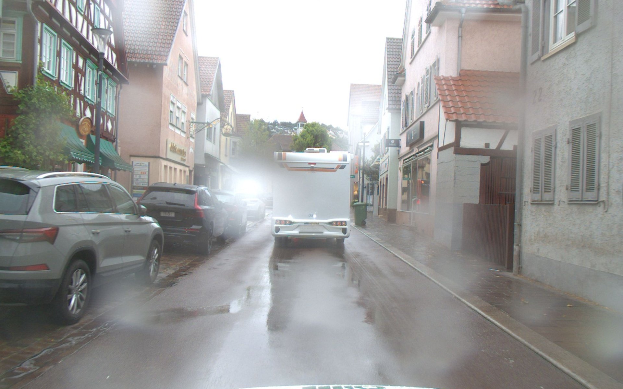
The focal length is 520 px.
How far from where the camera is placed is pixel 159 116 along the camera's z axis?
26.7m

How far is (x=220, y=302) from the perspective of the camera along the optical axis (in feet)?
23.8

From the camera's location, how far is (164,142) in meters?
27.2

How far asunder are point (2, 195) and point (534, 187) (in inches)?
335

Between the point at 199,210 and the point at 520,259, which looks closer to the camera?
the point at 520,259

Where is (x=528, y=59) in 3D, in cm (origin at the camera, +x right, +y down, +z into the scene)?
(411, -245, 1016)

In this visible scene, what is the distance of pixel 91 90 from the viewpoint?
19.5m

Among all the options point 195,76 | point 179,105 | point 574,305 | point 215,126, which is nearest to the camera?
point 574,305

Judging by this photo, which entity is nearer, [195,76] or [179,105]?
[179,105]

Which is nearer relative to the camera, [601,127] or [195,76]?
[601,127]

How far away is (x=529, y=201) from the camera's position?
32.7ft

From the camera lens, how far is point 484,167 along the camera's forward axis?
15100 mm

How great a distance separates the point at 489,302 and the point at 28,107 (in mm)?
12463

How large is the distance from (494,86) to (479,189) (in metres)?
3.67

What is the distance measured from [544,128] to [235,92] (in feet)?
137

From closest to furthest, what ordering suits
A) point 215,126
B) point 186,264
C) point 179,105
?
point 186,264
point 179,105
point 215,126

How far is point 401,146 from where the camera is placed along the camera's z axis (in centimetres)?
2756

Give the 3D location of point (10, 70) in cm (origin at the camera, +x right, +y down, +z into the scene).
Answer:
(-806, -304, 1380)

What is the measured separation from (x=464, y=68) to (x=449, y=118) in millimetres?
3572

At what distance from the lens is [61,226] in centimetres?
541

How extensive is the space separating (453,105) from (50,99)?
11.4 m

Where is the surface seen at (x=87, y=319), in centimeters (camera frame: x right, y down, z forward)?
(-250, 133, 570)

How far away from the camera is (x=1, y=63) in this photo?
13.8m
